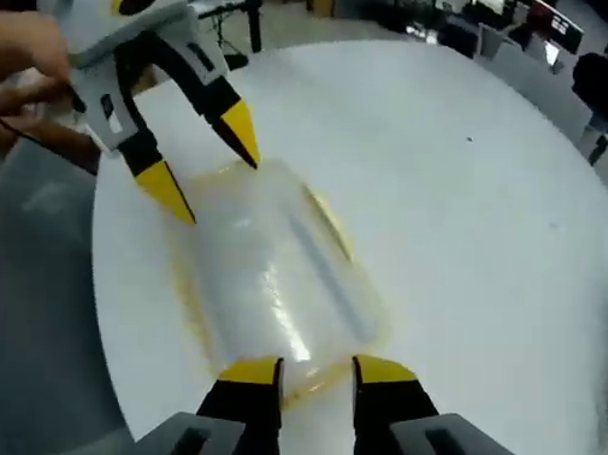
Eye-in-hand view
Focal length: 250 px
Q: Is it the case that the spot at x=325, y=48 is closer to the camera than the container at x=275, y=265?
A: No
Q: Is it the case that the spot at x=204, y=254 is closer to the camera than the spot at x=289, y=346?
A: No
Q: Is it the case that the spot at x=116, y=294 is closer to the camera than the spot at x=255, y=111?
A: Yes
